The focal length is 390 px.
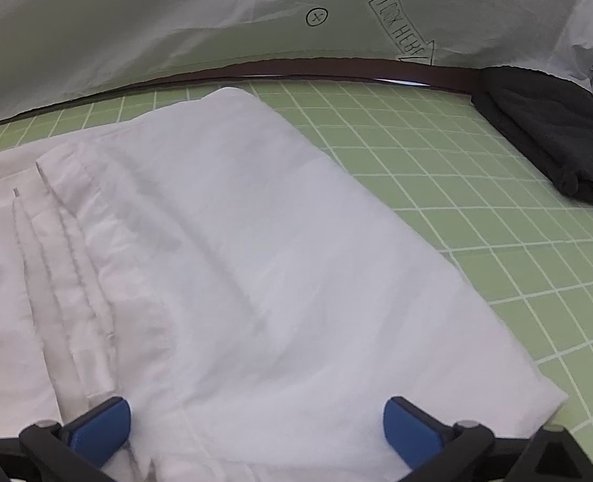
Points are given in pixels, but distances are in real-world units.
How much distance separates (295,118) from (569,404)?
334 mm

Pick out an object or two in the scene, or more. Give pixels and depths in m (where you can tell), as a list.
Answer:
- trousers [252,276]
- folded black garment [570,144]: 0.370 m

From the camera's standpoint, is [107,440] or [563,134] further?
[563,134]

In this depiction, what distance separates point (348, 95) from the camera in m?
0.453

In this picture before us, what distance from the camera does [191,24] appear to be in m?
0.376

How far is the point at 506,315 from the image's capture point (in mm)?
220

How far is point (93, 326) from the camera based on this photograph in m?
0.145

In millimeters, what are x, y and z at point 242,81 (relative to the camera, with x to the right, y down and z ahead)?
(-61, -196, 453)

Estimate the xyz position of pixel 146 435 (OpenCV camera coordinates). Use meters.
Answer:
(-0.051, 0.065, 0.116)

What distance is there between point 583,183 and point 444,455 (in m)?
0.389

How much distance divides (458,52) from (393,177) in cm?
29.9

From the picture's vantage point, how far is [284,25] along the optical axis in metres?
0.395

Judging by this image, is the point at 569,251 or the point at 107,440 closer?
the point at 107,440

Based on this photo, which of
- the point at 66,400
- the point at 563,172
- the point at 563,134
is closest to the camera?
the point at 66,400

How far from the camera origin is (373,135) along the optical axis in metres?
0.371

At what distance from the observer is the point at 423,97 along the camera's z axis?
1.605ft

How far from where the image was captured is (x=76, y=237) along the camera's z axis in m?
0.197

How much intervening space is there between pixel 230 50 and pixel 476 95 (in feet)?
1.086
